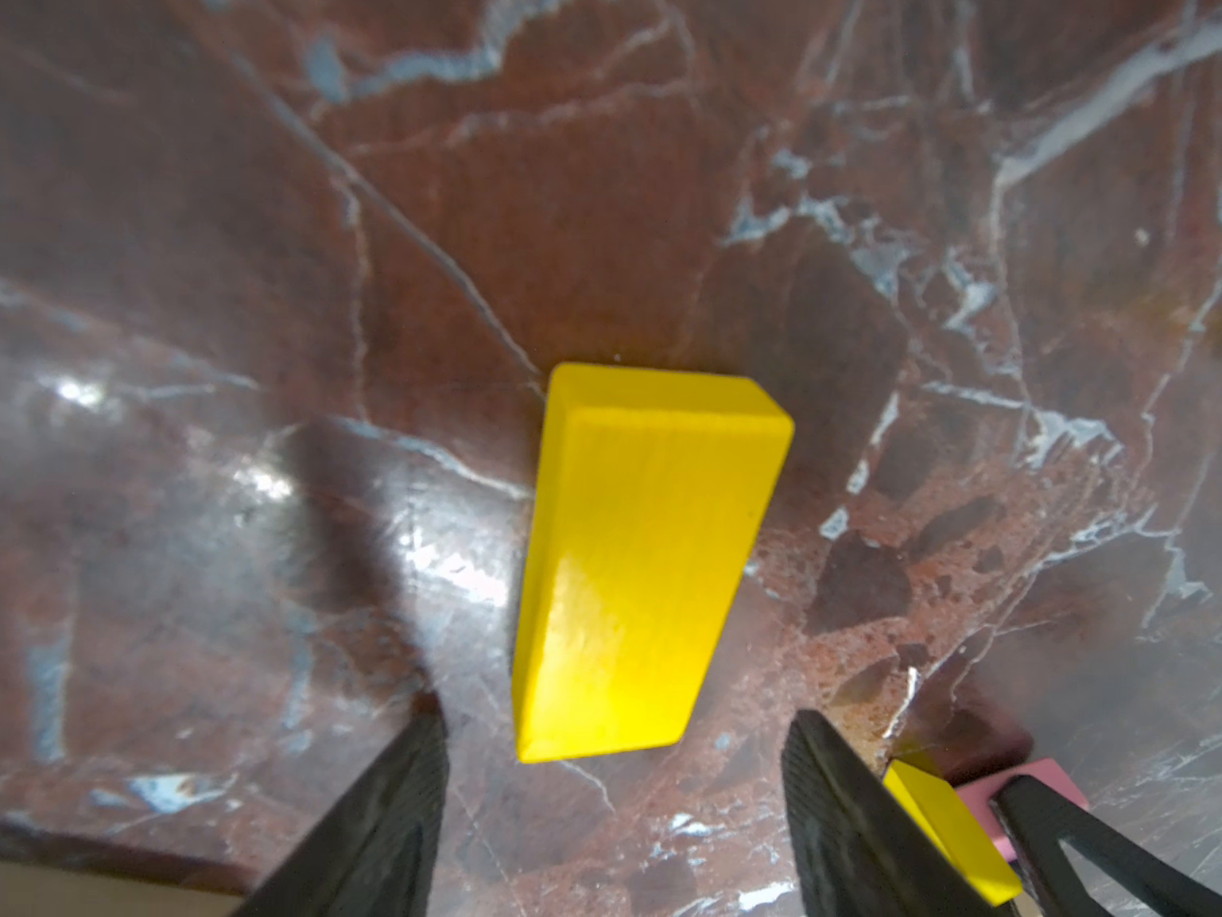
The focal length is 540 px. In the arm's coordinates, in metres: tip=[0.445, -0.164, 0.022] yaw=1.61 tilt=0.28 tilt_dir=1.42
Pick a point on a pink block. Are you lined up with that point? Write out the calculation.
Pink block: at (976, 792)
Going straight down, the gripper lands at: (616, 740)
Gap right in the image ≈ 0.114 m
Gap up in the image ≈ -0.080 m
Image right, in the arm's axes = (cos(yaw), sin(yaw)) = (cos(1.61), sin(1.61)) = (-0.039, 0.999)
Image up, in the arm's axes = (-sin(yaw), cos(yaw)) = (-0.999, -0.039)
Move = gap right * image right + gap up * image up = 0.114 * (-0.039, 0.999) + (-0.080) * (-0.999, -0.039) = (0.075, 0.117) m
Target = tip + move = (0.445, -0.164) + (0.075, 0.117) = (0.520, -0.047) m
Length of the move = sqrt(0.075^2 + 0.117^2) = 0.139 m
Lined up (within 0.02 m)? 0.139 >= 0.02, so no
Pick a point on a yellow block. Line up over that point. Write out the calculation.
Yellow block: at (663, 451)
Going straight down, the gripper lands at: (616, 740)
Gap right in the image ≈ 0.004 m
Gap up in the image ≈ 0.058 m
Image right, in the arm's axes = (cos(yaw), sin(yaw)) = (cos(1.61), sin(1.61)) = (-0.039, 0.999)
Image up, in the arm's axes = (-sin(yaw), cos(yaw)) = (-0.999, -0.039)
Move = gap right * image right + gap up * image up = 0.004 * (-0.039, 0.999) + 0.058 * (-0.999, -0.039) = (-0.058, 0.002) m
Target = tip + move = (0.445, -0.164) + (-0.058, 0.002) = (0.387, -0.162) m
Length of the move = sqrt((-0.058)^2 + 0.002^2) = 0.058 m
Lined up before moving (within 0.02 m)? 0.058 >= 0.02, so no
